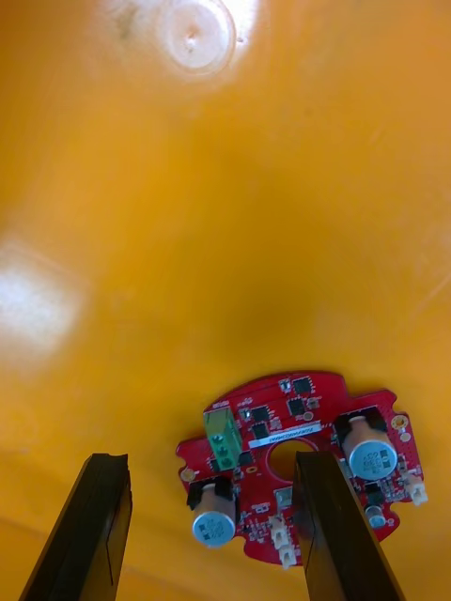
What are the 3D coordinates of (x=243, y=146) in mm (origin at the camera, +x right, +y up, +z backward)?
(8, 41, -106)

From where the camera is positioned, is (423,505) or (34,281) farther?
(423,505)

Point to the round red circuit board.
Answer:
(301, 451)

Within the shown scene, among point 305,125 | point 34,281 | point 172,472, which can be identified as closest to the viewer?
point 305,125

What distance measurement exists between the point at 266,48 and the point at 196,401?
0.117m

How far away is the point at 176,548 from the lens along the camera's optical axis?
0.177 metres

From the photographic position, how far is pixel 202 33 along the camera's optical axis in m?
0.095

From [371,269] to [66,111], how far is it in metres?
0.104

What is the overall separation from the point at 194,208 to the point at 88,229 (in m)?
0.034

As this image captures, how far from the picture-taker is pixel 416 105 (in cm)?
10.1

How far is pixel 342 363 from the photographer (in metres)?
0.134

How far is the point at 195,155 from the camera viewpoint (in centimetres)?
10.7

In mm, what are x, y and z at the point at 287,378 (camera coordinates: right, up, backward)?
(26, -32, -134)

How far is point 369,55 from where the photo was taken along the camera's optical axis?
0.096 metres

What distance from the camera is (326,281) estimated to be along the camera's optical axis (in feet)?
0.398

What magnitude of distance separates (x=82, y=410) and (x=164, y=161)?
0.328ft

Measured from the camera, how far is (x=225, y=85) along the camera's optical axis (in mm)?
99

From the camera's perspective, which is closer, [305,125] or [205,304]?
[305,125]
